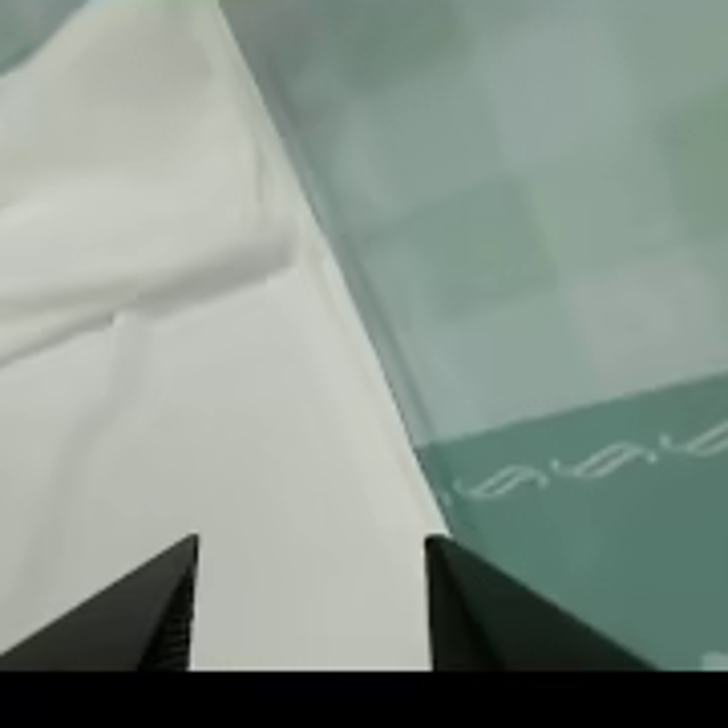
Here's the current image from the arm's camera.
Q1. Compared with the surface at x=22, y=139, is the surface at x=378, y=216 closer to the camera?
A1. yes

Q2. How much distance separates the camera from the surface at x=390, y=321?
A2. 0.324 m

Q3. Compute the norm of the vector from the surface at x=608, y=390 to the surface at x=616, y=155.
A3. 0.071 m

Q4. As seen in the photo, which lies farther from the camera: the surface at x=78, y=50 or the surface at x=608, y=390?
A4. the surface at x=78, y=50

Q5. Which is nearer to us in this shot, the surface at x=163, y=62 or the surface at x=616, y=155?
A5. the surface at x=616, y=155

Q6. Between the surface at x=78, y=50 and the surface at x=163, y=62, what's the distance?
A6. 0.040 m

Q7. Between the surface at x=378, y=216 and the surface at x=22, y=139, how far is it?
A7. 0.161 m

